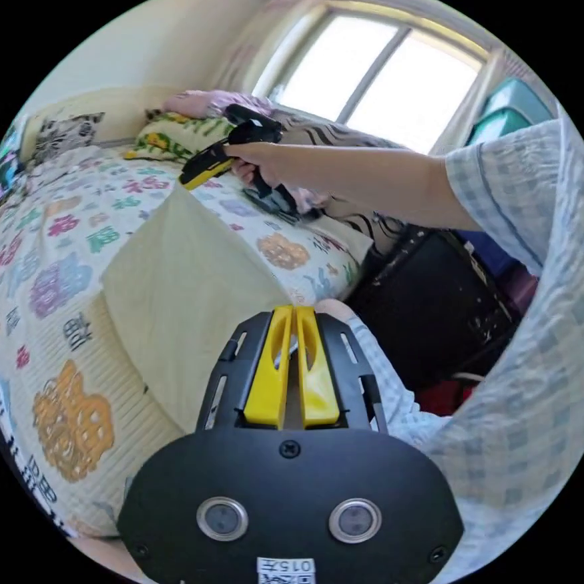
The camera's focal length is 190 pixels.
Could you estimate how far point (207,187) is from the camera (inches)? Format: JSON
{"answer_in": 30.5}
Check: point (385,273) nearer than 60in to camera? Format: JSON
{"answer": true}
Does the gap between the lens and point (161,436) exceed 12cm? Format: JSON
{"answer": true}
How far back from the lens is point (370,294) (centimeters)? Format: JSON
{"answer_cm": 74.5}
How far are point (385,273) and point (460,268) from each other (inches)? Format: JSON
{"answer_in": 11.5}
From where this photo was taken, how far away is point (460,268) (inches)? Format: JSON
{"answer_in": 19.4}
